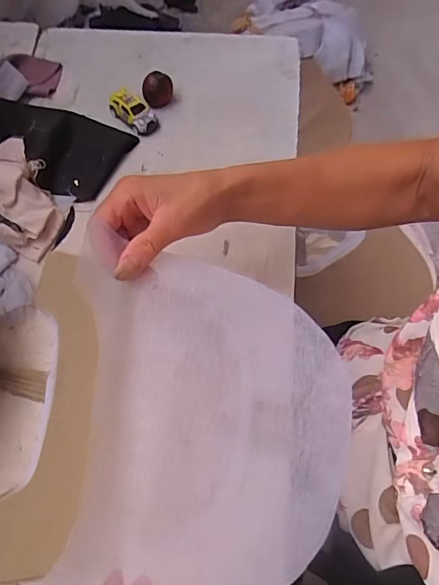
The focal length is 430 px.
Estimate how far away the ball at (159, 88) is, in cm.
50.4
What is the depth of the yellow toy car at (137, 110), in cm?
49.9
